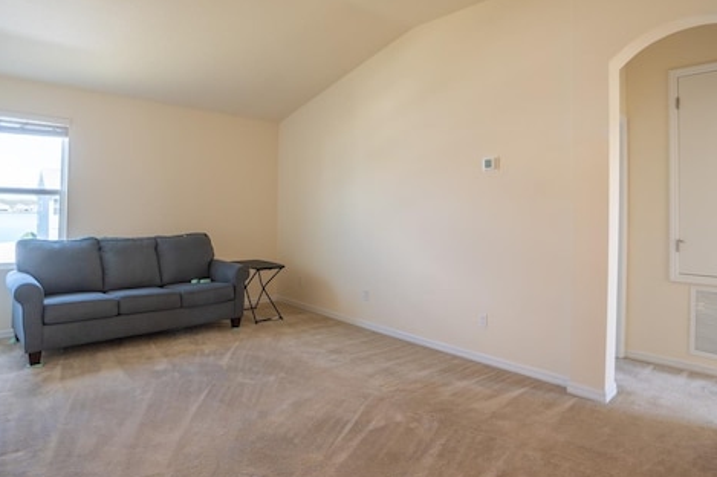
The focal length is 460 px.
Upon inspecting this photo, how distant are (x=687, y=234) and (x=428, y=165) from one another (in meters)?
2.17

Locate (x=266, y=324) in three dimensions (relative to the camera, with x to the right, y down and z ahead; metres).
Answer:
(-0.97, 0.91, 4.99)

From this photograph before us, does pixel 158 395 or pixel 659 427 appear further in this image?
pixel 158 395

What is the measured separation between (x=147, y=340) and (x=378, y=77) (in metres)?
3.41

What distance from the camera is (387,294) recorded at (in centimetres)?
465

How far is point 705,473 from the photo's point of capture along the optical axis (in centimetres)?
219

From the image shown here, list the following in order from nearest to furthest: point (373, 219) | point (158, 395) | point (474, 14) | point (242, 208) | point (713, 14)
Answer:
point (713, 14) → point (158, 395) → point (474, 14) → point (373, 219) → point (242, 208)

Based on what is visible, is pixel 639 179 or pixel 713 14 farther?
pixel 639 179

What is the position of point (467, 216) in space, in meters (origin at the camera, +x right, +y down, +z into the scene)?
(0.93, -0.20, 3.84)

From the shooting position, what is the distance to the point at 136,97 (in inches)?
194

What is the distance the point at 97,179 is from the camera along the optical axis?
15.7ft

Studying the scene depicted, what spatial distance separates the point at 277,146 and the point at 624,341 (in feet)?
15.1

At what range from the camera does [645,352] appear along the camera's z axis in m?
3.84

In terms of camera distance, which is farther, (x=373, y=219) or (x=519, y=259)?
(x=373, y=219)

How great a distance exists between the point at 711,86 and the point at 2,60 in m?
5.84

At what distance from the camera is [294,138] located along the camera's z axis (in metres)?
5.89

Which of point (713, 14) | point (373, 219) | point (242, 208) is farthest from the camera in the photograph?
point (242, 208)

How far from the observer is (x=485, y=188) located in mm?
3690

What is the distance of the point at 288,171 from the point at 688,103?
14.4 ft

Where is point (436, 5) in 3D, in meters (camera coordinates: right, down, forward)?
(0.67, -1.99, 3.76)

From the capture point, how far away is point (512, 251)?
11.6 ft

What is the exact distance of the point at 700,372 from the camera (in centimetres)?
354

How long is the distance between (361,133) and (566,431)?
3.38 meters
